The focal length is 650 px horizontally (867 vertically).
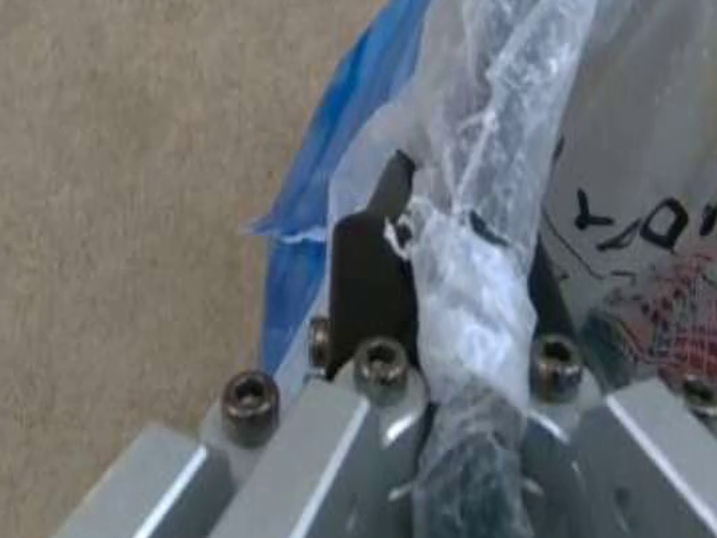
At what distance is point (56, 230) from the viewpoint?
1.334 ft

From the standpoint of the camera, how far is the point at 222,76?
0.448m

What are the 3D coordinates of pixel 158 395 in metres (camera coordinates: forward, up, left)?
(0.388, -0.055, 0.117)

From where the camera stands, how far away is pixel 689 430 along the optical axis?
8.3cm

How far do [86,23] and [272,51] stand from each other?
0.130 m

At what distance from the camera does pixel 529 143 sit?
100mm

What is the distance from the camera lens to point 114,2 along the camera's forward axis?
45.4 cm

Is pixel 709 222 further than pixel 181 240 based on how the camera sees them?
No

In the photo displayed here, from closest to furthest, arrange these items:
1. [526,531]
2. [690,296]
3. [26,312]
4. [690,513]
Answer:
[690,513] < [526,531] < [690,296] < [26,312]

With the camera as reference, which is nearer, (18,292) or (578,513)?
(578,513)

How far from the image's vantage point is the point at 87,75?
437mm

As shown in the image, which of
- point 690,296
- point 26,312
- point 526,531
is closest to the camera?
point 526,531

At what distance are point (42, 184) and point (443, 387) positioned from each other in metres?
0.385

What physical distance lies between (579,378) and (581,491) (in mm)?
13

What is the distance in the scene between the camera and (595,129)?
0.215 meters

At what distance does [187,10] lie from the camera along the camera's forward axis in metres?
0.459

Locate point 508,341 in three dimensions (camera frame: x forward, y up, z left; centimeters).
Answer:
(9.8, -0.8, -2.3)

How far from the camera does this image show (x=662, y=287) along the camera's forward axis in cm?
25.7

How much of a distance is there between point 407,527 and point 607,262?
18.3 centimetres

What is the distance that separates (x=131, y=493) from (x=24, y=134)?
39.9 centimetres

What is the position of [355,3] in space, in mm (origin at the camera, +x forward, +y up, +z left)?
(476, 148, 2)

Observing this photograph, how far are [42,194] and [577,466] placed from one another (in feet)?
1.298

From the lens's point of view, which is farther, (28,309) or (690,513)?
(28,309)
